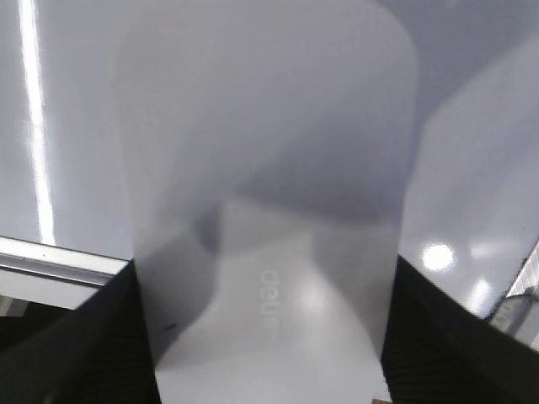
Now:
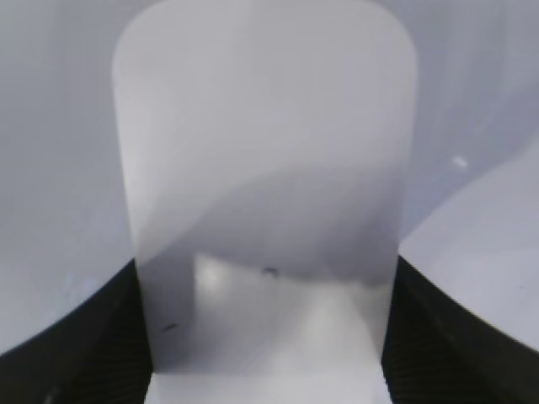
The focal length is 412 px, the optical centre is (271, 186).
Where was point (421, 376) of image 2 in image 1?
on the gripper
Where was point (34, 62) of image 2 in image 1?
out of view
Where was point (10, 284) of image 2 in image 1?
out of view
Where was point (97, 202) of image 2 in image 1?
out of view
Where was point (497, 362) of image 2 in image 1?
on the gripper
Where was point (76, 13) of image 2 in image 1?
out of view
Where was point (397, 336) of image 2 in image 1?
on the gripper
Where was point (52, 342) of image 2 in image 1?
on the gripper
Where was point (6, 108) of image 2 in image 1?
out of view
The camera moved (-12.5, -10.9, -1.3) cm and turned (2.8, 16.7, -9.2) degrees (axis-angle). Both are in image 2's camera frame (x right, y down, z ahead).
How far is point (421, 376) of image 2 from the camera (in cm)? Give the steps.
Same point in image 1: it moves with the camera, so can't triangulate
Depth by eye ≈ 8.6 cm
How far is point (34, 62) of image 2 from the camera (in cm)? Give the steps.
Same point in image 1: out of view, so can't triangulate
Depth by eye ≈ 10.7 cm
